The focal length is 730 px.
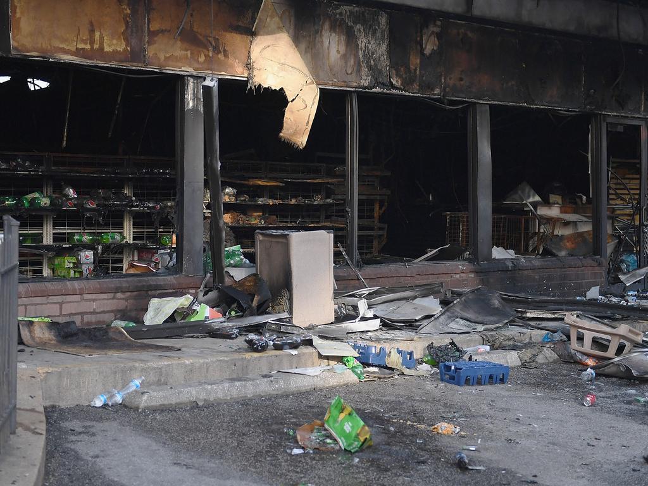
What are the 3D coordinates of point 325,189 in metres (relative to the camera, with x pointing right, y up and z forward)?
(0.03, 1.00, 13.66)

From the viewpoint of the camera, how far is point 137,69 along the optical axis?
805cm

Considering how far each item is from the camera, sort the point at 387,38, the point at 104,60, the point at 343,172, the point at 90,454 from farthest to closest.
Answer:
1. the point at 343,172
2. the point at 387,38
3. the point at 104,60
4. the point at 90,454

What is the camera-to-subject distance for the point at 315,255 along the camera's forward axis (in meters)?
8.09

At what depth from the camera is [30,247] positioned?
10.5 meters

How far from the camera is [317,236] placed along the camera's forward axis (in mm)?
8055

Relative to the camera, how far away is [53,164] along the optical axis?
11.1m

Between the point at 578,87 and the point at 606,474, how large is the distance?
8.40 meters

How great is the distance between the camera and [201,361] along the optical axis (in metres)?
6.35

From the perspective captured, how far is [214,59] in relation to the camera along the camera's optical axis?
8.41m

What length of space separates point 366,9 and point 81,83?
5111 millimetres

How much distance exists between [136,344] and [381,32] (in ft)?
17.6

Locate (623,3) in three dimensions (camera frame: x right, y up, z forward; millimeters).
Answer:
(4796, 3834, 11672)

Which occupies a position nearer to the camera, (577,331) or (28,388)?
(28,388)

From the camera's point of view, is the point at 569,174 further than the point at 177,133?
Yes

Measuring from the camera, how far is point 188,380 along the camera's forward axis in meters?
6.27

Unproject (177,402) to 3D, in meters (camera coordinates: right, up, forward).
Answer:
(-1.18, -1.28, 5.86)

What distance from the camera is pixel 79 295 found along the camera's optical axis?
7.74 metres

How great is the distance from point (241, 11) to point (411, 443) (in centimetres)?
561

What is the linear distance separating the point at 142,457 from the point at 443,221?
1129 cm

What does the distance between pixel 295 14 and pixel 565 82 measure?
16.0 feet

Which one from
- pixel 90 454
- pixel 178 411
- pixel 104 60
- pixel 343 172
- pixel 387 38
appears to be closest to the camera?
pixel 90 454
